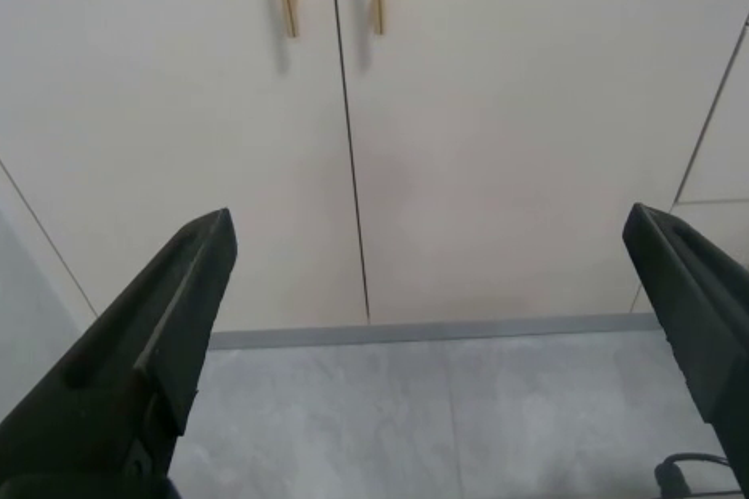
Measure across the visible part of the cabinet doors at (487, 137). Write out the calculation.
Physical span ≈ 40.1 cm
Edges: (353, 137), (695, 137)
Span in the image = 695 - 353 = 342 px
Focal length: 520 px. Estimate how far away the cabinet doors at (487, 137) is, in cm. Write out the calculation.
Depth = focal length · physical span / span in the image = 520 · 40.1 / 342 = 61.0 cm
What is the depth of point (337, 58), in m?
0.525
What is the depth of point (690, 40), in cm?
53.4
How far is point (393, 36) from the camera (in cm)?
51.4
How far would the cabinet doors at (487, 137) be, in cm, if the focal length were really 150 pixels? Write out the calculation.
Depth = focal length · physical span / span in the image = 150 · 40.1 / 342 = 17.6 cm
